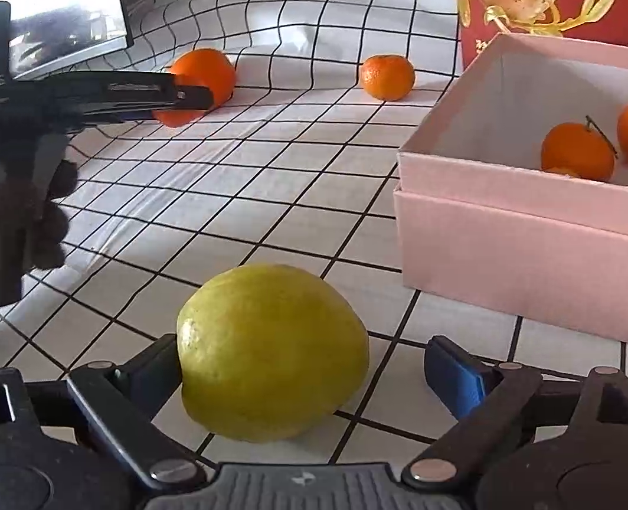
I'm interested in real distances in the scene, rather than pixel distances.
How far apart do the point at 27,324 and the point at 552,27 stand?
0.416 metres

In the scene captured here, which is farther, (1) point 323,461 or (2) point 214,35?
(2) point 214,35

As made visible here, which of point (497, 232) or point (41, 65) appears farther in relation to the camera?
point (41, 65)

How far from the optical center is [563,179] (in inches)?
4.83

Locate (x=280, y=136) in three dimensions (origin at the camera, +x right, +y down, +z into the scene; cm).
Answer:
(-2.7, -9.7, 35.1)

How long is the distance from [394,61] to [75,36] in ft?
1.426

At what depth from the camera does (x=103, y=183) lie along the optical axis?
36.2 cm

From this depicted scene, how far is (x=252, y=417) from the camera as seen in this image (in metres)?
0.110

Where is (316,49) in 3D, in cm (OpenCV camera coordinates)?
(0.3, -20.7, 41.2)

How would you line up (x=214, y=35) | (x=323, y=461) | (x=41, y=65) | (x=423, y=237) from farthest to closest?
(x=41, y=65) → (x=214, y=35) → (x=423, y=237) → (x=323, y=461)

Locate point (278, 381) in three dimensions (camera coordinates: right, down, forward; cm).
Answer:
(-0.9, 3.2, 10.8)

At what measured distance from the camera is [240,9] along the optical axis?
1.464 ft

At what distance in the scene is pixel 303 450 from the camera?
0.475 ft

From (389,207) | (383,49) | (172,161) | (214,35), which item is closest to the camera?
(389,207)

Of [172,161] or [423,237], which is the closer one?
[423,237]

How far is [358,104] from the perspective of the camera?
0.374 meters

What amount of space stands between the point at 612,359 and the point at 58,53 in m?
0.699

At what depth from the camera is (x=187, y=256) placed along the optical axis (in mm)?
249

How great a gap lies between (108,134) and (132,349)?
13.63 inches

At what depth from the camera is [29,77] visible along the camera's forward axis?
0.583m

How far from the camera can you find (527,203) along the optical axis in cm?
13.5

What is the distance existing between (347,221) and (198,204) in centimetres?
11.1

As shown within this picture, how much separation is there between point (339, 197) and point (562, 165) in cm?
13.1
